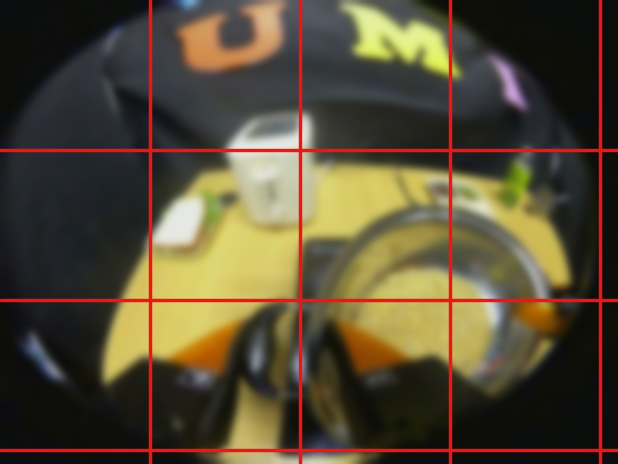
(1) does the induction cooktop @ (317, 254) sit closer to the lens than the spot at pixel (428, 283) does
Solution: no
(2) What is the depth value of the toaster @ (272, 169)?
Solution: 25.7 centimeters
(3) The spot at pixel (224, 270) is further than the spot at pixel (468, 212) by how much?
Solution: 11.8 centimeters
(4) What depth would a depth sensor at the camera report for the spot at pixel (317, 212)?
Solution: 37.0 centimeters
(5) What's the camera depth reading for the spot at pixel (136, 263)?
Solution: 50.1 centimeters
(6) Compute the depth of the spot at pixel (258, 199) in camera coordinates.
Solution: 29.6 centimeters
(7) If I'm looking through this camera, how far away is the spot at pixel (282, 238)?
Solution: 32.8 centimeters
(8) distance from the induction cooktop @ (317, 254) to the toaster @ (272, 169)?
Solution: 13.7 centimeters
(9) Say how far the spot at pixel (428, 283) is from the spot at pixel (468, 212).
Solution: 9.9 centimeters
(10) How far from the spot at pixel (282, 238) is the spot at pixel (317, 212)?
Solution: 8.8 centimeters
